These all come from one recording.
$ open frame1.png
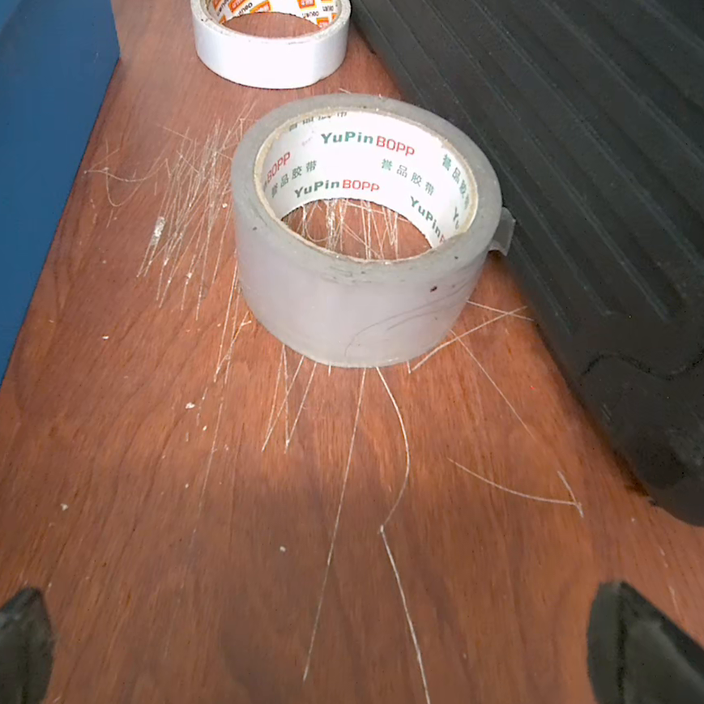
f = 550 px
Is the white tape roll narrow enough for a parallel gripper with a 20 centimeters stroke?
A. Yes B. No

A

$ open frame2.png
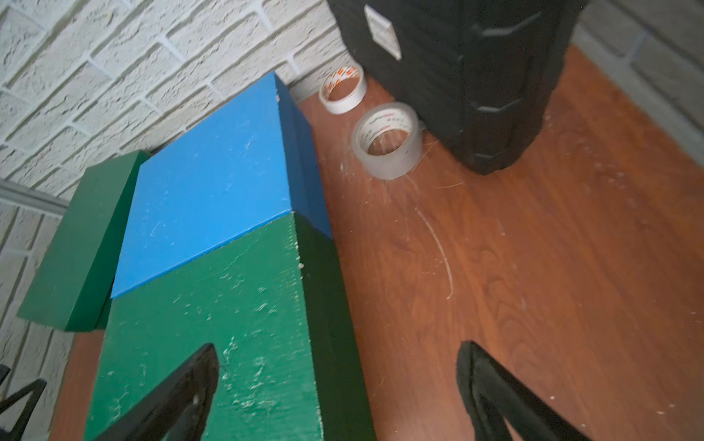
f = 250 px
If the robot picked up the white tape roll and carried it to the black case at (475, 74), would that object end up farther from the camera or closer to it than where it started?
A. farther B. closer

B

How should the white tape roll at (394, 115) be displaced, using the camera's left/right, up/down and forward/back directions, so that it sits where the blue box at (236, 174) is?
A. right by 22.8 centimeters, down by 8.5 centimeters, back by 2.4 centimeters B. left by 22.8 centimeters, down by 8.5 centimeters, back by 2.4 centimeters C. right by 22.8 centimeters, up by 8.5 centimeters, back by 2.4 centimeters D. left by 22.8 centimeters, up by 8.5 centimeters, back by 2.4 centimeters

B

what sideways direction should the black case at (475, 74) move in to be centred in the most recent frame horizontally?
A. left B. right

A

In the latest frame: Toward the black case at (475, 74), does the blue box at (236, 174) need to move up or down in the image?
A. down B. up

B

